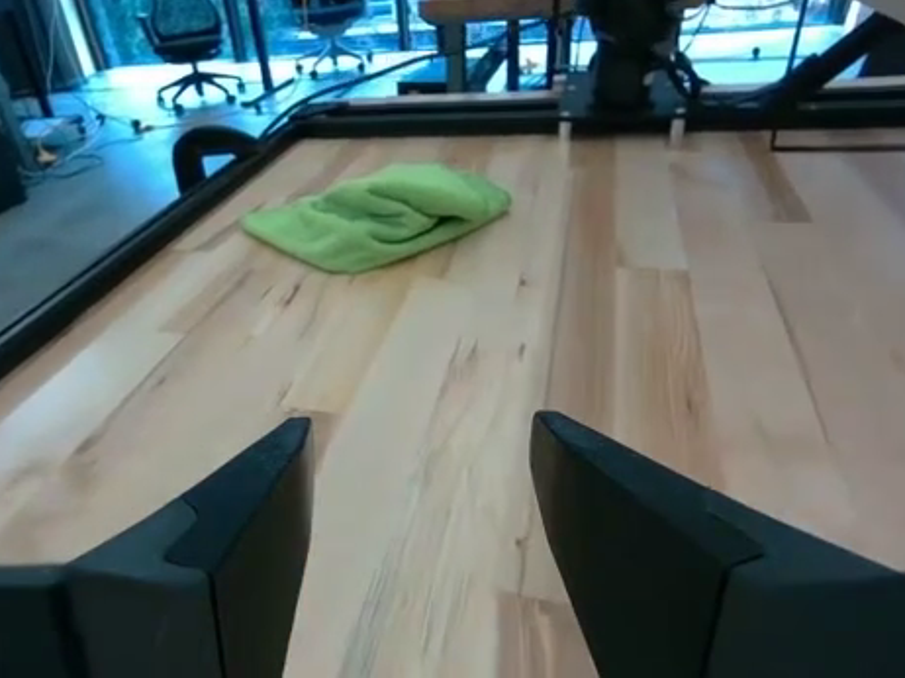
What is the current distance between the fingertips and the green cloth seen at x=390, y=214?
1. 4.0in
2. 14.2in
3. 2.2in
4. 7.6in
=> 2
